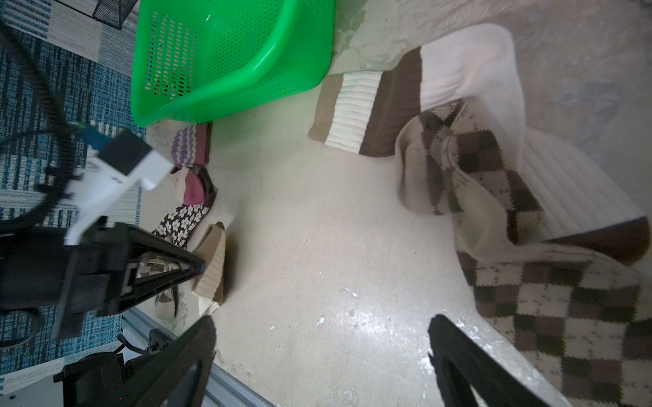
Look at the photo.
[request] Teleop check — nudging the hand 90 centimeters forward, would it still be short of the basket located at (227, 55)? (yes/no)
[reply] No.
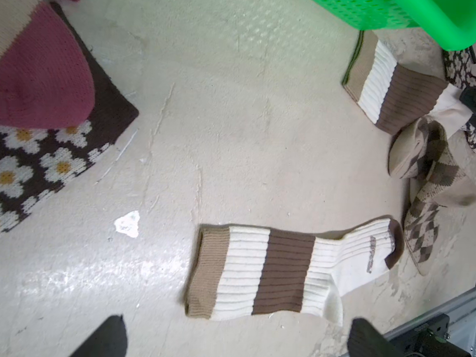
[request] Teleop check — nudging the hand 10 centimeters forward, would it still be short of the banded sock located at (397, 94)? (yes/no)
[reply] Yes.
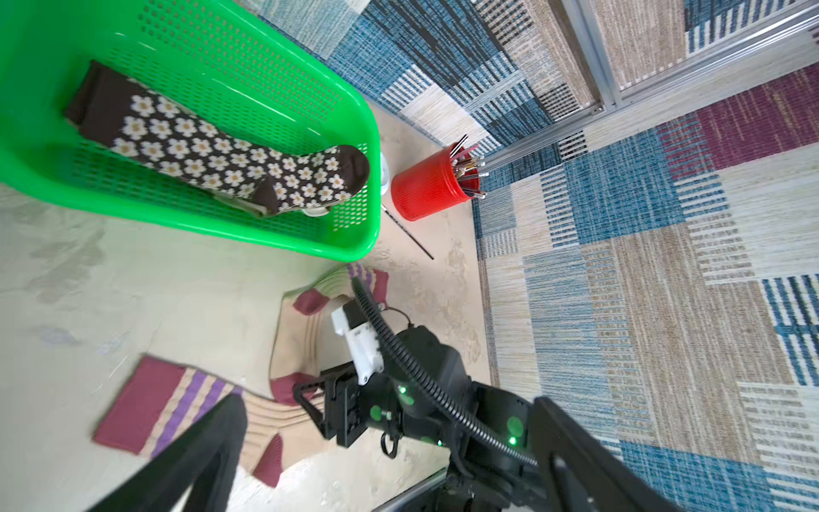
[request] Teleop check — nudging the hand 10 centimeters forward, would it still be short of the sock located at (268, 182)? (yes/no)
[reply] Yes.
